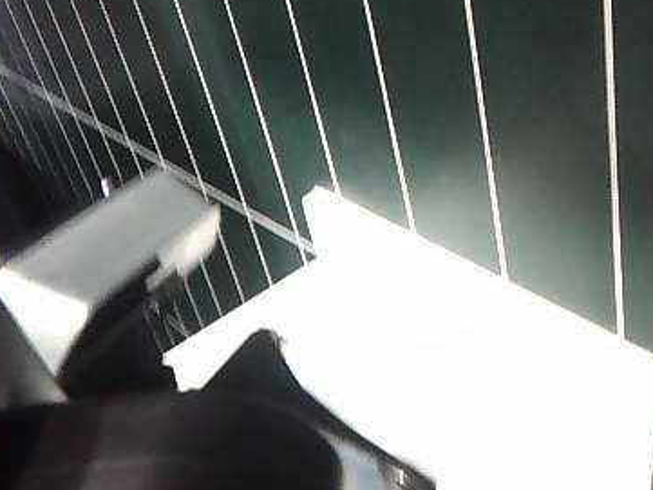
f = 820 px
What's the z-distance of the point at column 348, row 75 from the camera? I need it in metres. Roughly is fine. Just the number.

0.47

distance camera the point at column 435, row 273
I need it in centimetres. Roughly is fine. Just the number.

48

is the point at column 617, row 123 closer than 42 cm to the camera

yes

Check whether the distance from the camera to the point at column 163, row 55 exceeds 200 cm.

no

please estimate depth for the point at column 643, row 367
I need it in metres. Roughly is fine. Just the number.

0.38

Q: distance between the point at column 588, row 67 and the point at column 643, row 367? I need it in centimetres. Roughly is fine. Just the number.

15

